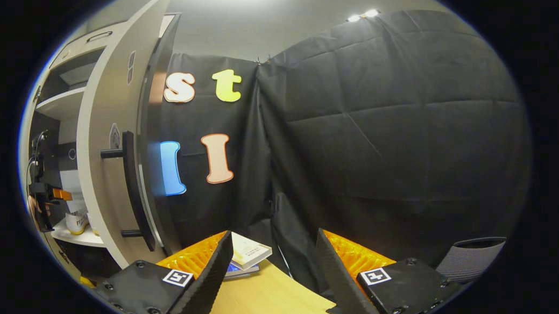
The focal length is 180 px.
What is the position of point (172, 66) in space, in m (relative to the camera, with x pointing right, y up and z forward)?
(-0.644, 0.634, 0.754)

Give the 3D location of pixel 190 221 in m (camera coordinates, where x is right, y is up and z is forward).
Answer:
(-0.477, -0.395, 0.771)

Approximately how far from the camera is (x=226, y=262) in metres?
0.112

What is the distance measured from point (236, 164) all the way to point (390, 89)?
901mm

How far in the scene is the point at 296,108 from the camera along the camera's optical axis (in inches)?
32.53

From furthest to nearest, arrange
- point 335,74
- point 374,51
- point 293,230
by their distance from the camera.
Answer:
point 293,230 > point 335,74 > point 374,51

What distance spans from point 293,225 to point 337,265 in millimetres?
940

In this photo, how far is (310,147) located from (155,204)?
65.8 cm

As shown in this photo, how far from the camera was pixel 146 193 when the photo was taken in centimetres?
27.5

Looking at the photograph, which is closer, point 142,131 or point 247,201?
point 142,131

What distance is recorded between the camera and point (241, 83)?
3.397ft

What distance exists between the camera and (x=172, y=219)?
702 millimetres

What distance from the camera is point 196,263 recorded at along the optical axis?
0.265 ft

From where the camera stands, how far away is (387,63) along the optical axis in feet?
1.537

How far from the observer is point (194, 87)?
843 millimetres

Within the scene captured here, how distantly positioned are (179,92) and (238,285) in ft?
3.622
